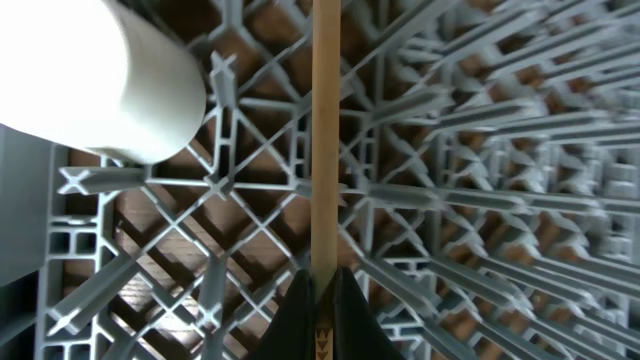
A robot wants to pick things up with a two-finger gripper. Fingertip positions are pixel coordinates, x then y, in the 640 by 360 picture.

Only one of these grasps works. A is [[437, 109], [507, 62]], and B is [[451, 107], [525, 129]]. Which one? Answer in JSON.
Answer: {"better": "B", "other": "slips"}

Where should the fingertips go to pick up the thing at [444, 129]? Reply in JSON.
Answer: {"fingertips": [[482, 88], [488, 143]]}

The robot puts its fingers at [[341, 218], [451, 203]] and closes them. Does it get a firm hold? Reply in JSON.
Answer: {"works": false, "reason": "blocked"}

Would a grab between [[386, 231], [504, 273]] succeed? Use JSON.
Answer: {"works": true}

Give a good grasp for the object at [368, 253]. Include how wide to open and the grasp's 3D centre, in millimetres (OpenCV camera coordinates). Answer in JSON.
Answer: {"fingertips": [[373, 286], [506, 256]], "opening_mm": 89, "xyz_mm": [76, 55, 193]}

